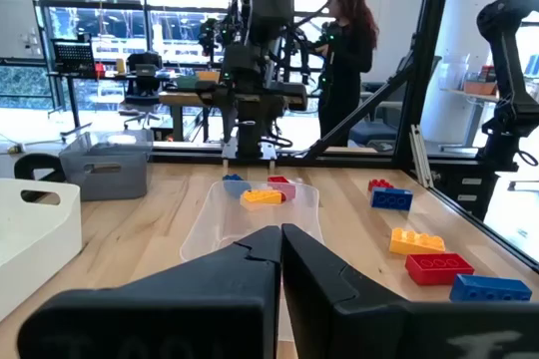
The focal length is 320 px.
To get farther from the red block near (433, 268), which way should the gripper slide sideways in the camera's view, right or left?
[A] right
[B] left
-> B
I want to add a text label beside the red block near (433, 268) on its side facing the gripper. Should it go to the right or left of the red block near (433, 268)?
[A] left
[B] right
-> A
